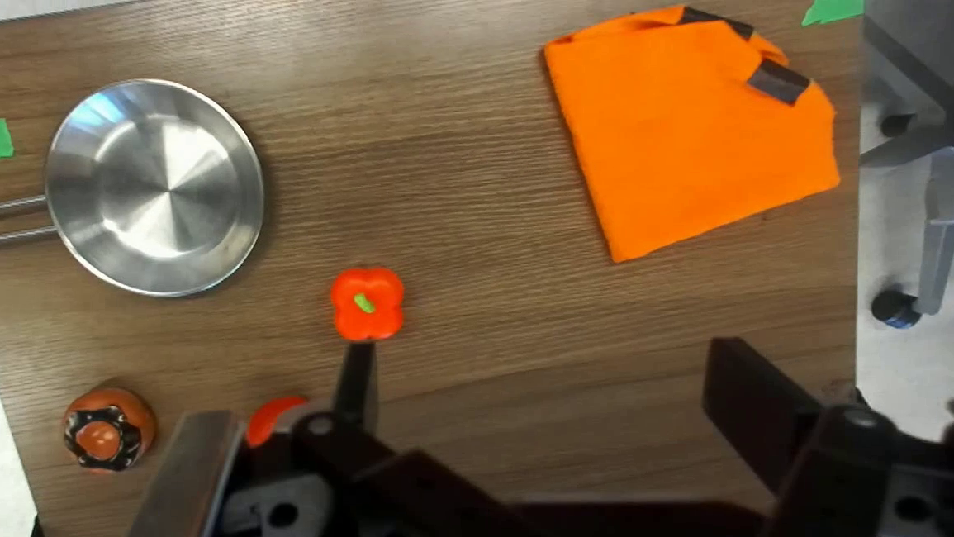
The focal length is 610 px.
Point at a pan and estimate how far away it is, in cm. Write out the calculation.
Position in the image: (155, 188)
Edge pixels: (90, 270), (141, 79)
Apparent size = √((141 - 90)² + (270 - 79)²) = 198 px
Real size ≈ 12.6 cm
Depth = focal length · real size / apparent size = 610 · 12.6 / 198 = 38.8 cm
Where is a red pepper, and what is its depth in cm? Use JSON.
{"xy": [368, 307], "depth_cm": 36.6}
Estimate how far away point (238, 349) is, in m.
0.438
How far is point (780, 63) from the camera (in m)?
0.394
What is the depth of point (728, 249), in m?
0.436
